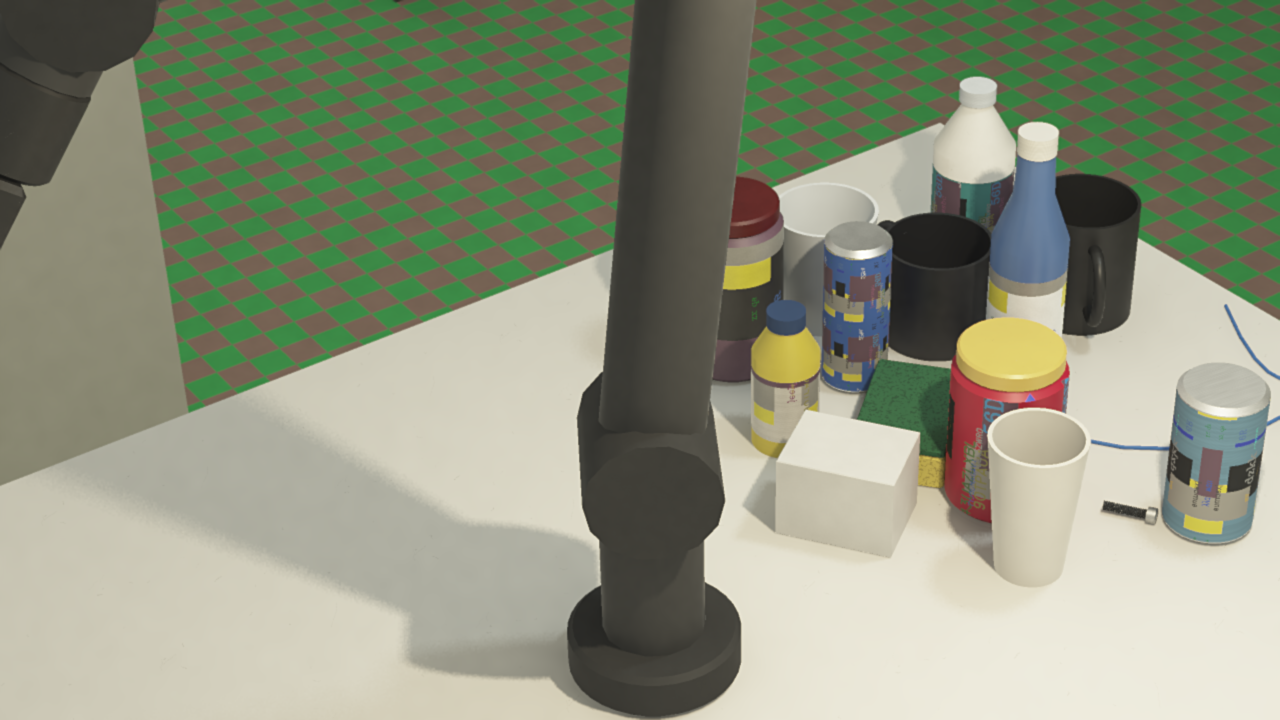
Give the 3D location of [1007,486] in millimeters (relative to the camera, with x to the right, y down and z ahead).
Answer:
(257, 88, 1719)

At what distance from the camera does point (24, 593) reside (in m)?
1.791

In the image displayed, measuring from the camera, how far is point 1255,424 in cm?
174.5

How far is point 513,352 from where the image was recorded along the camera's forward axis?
2035 mm

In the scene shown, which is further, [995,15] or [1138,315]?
[995,15]

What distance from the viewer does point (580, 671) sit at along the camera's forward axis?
1.674 meters

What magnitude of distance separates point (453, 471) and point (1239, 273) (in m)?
1.761

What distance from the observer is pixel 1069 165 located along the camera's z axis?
11.866 feet

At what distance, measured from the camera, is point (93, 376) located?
2.954 metres

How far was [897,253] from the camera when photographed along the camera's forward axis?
2039 millimetres

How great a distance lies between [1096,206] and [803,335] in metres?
0.345

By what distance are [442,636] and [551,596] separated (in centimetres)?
8.7

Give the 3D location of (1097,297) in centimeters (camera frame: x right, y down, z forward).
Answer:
(36.6, -5.0, 197.1)

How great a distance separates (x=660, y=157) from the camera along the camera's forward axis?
1.452 metres

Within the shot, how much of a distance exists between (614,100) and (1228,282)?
3.309ft

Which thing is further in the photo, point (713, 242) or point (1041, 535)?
point (1041, 535)

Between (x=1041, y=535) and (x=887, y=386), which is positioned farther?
(x=887, y=386)
